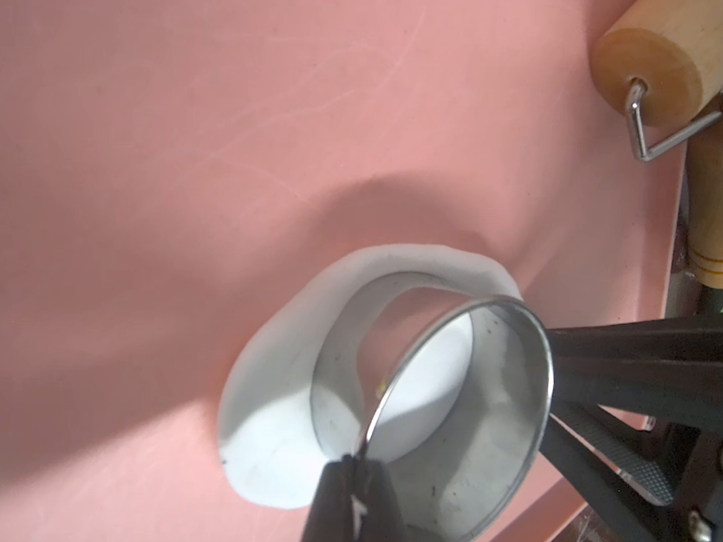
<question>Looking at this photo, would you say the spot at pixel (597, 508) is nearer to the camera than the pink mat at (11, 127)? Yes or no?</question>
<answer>No.</answer>
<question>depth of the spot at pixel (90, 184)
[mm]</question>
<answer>83 mm.</answer>
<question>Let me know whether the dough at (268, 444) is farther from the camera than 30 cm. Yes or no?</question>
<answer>No.</answer>
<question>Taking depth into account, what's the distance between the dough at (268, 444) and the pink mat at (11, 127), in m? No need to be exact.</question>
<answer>0.09 m.</answer>
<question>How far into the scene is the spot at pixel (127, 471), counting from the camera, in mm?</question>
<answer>103 mm.</answer>
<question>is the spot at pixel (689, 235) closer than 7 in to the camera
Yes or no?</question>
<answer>No.</answer>
